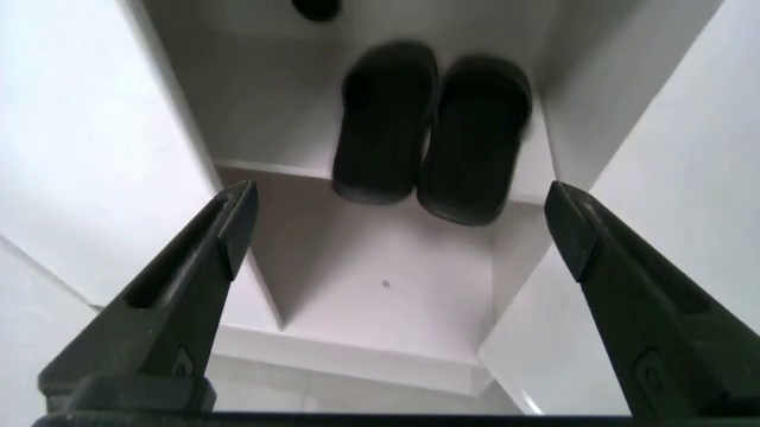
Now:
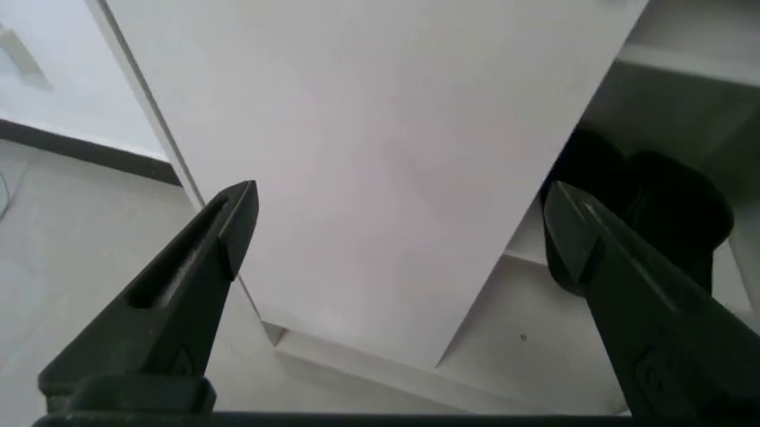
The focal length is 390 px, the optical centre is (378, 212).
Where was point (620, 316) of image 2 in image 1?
on the gripper
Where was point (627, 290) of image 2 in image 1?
on the gripper
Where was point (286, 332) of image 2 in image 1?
hidden
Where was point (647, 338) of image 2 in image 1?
on the gripper
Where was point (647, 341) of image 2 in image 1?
on the gripper
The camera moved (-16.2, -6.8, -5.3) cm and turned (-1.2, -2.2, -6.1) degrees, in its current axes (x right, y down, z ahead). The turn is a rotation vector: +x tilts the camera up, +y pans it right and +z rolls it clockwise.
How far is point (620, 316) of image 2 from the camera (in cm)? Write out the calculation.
Match in image 1: it moves with the camera, so can't triangulate
Depth ~ 8.9 cm
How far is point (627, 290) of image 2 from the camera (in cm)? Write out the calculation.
Match in image 1: it moves with the camera, so can't triangulate
Depth ~ 8.7 cm
